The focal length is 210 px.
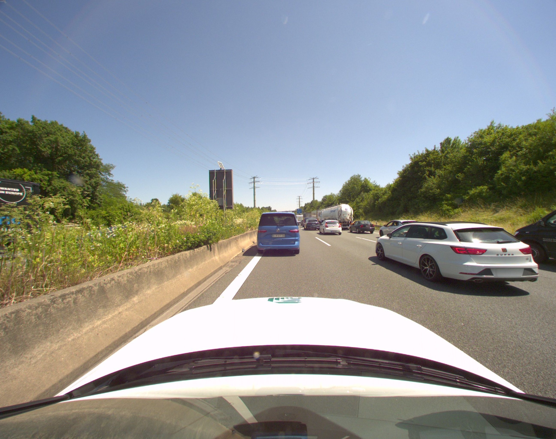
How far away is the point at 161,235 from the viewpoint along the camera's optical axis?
456 centimetres

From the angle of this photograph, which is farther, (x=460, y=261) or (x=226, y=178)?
(x=226, y=178)

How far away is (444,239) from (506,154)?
1047 inches

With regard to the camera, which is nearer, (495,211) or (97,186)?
(495,211)

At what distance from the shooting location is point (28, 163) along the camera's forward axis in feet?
106

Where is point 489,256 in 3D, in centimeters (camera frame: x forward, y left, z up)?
(408, -407, -74)

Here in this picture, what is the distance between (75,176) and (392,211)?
207 feet

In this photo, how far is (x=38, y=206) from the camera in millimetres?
2627

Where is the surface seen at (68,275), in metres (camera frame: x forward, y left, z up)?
(2.61, 2.68, -0.71)

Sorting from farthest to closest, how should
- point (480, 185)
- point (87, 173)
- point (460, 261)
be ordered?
point (87, 173) → point (480, 185) → point (460, 261)

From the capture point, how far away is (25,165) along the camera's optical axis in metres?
34.4

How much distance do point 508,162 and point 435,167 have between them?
1008 cm

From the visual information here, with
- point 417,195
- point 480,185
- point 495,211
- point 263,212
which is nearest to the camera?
point 263,212

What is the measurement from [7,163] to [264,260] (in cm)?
5847

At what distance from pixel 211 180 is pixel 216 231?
16.4 ft

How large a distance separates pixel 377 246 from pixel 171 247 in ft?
22.8

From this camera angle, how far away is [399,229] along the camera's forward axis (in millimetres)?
6711

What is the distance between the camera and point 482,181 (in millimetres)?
23467

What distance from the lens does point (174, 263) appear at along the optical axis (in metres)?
4.37

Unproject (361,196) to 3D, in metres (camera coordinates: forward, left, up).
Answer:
(59.93, -22.82, 6.24)

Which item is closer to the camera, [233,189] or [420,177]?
[233,189]

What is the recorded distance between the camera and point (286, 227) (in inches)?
342

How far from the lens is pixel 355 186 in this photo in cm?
6293
